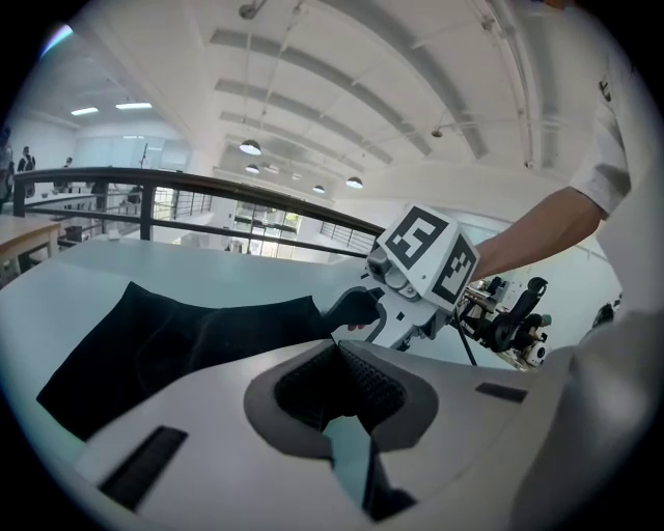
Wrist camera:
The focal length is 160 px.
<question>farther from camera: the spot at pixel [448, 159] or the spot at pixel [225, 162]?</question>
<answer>the spot at pixel [225, 162]</answer>
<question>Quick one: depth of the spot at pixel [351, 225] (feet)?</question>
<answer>roughly 3.4ft</answer>
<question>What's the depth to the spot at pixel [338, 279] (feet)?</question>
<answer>roughly 2.1ft</answer>
